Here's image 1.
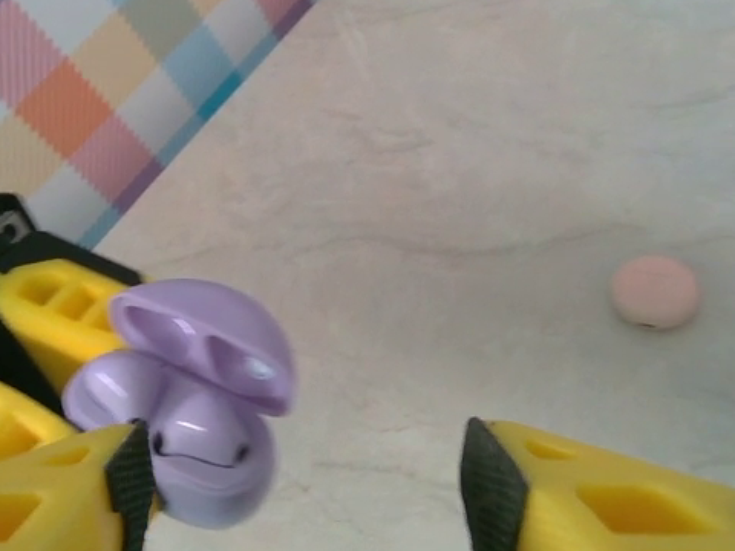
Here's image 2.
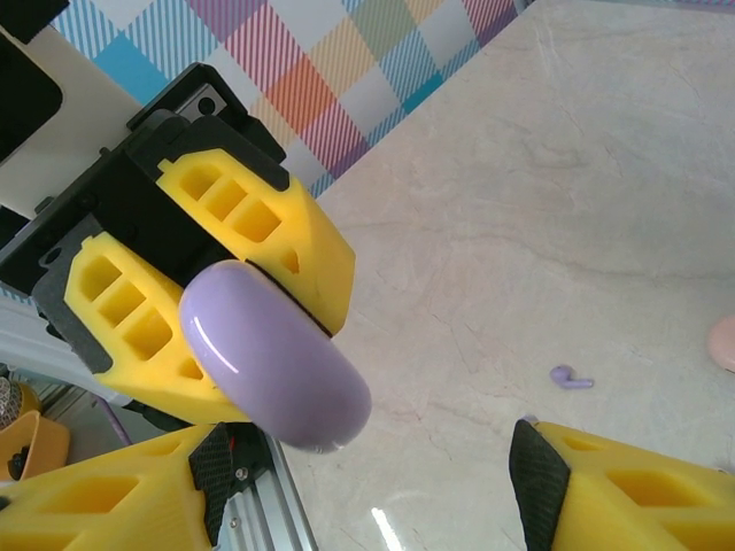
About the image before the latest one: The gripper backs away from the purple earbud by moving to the right.
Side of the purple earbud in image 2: right.
